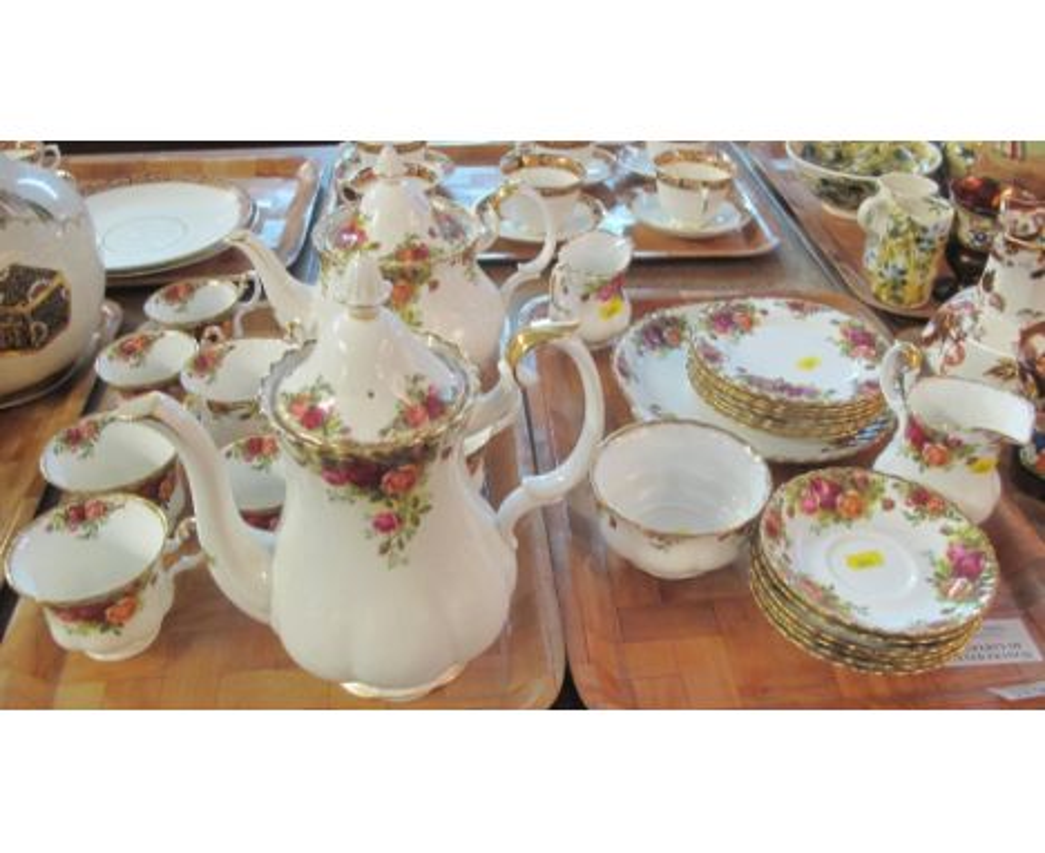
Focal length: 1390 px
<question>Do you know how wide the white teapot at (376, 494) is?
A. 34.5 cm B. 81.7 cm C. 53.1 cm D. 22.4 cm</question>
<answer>D.</answer>
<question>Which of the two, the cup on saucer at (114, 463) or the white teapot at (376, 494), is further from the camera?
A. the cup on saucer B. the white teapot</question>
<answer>A.</answer>
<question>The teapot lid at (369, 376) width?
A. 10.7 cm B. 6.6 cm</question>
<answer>A.</answer>
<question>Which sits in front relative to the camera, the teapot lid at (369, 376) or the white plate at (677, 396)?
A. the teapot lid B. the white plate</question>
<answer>A.</answer>
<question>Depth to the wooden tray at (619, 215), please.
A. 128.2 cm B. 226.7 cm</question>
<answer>A.</answer>
